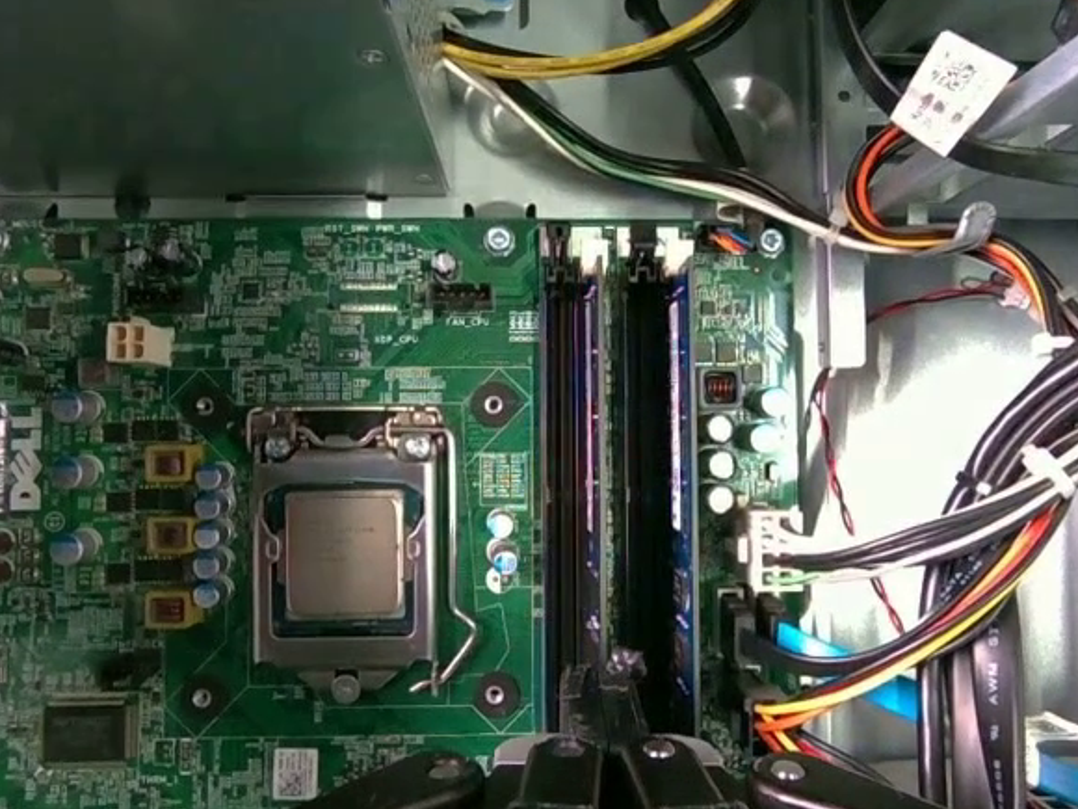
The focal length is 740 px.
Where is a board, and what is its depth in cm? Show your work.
Position in the image: (287, 311)
Edge pixels: (13, 533), (532, 533)
Size in the image = 532 - 13 = 519 px
True size ≈ 13.4 cm
Distance = focal length · true size / size in the image = 740 · 13.4 / 519 = 19.1 cm
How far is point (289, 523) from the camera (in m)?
0.185
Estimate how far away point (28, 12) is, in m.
0.115
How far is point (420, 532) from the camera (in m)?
0.187
